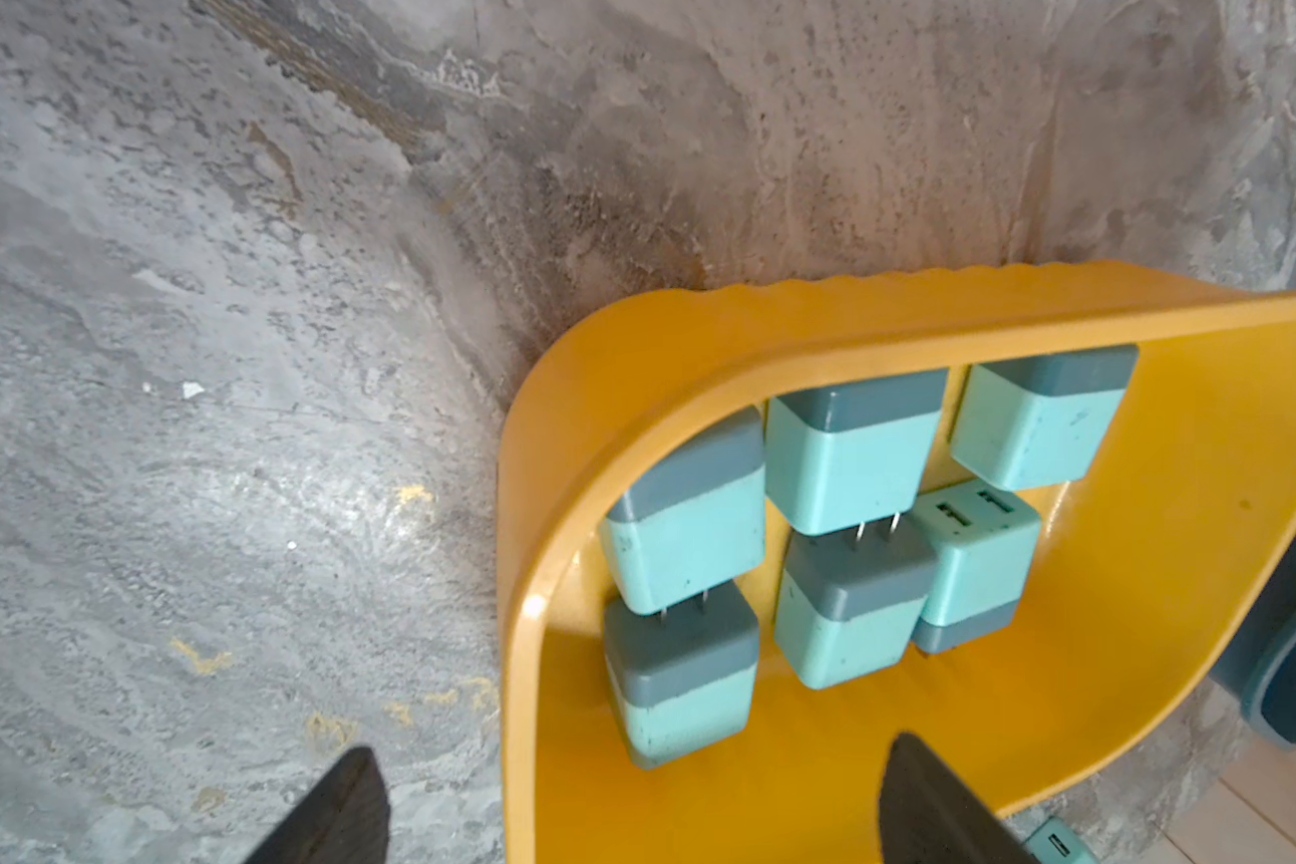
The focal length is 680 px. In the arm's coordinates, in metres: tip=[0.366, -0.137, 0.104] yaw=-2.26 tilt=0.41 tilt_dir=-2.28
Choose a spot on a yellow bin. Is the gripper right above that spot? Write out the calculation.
Yellow bin: pixel (523, 605)
Going straight down, the gripper lands at: (493, 444)
Gap right in the image ≈ -0.009 m (as if seen from straight overhead; perspective puts the point's pixel right of the landing spot)
Gap up in the image ≈ 0.013 m (as if seen from straight overhead; perspective puts the point's pixel below the landing spot)
Image right, in the arm's axes = (cos(yaw), sin(yaw)) = (cos(-2.26), sin(-2.26)) = (-0.636, -0.772)
Image up, in the arm's axes = (-sin(yaw), cos(yaw)) = (0.772, -0.636)
Move = gap right × image right + gap up × image up = -0.009 × (-0.636, -0.772) + 0.013 × (0.772, -0.636) = (0.016, -0.001) m
Goal = tip + move = (0.366, -0.137) + (0.016, -0.001) = (0.382, -0.138) m
Distance to move = √(0.016² + (-0.001)²) = 0.016 m
Lined up (within 0.02 m)? 0.016 < 0.02, so yes
